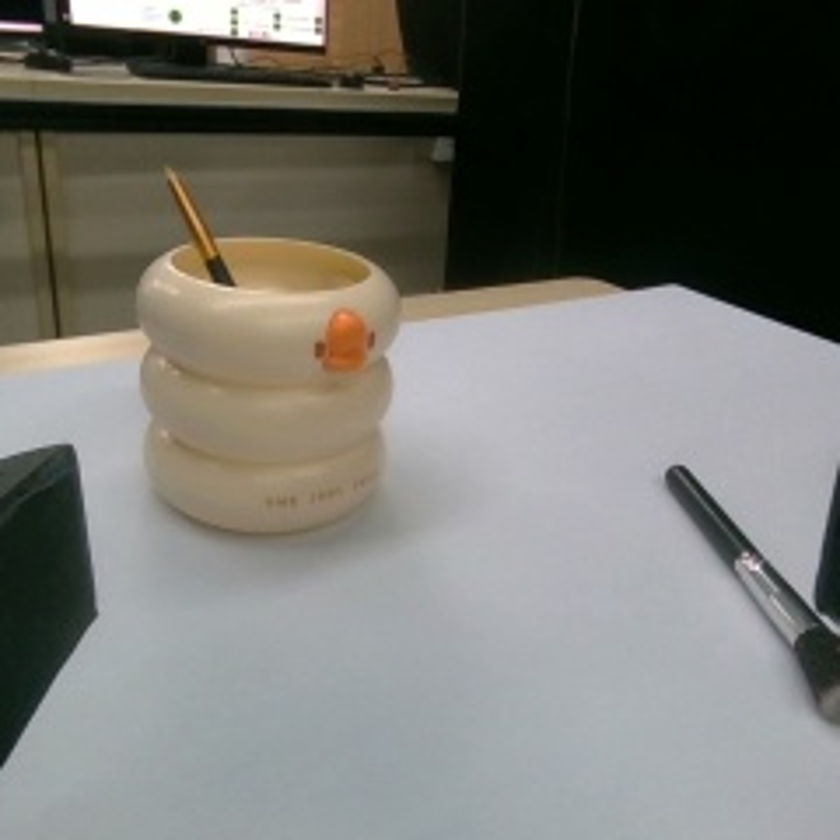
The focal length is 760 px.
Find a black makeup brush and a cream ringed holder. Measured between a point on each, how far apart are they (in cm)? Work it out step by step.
Black makeup brush: pixel (768, 582), depth ≈ 28.8 cm
Cream ringed holder: pixel (271, 390), depth ≈ 27.2 cm
Offset across the image ≈ 20.1 cm
Depth offset = 28.8 − 27.2 = 1.6 cm
Distance = √(offset across the image² + depth offset²) = √(20.1² + 1.6²) = 20.2 cm
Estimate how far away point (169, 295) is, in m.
0.268
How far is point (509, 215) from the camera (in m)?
1.524
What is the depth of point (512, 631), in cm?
26.4
